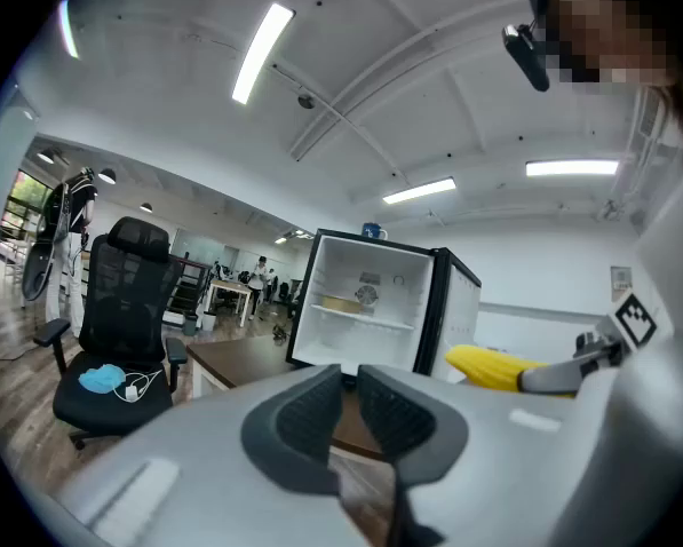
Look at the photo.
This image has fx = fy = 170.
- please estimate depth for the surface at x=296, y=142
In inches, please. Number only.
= 96.1
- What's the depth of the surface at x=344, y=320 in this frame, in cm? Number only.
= 72.3
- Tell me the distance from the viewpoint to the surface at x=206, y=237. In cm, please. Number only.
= 384.8
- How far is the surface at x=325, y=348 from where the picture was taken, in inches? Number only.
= 26.8
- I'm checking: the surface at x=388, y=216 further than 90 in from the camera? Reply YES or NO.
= YES
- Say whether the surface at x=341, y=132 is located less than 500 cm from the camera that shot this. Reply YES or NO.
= YES
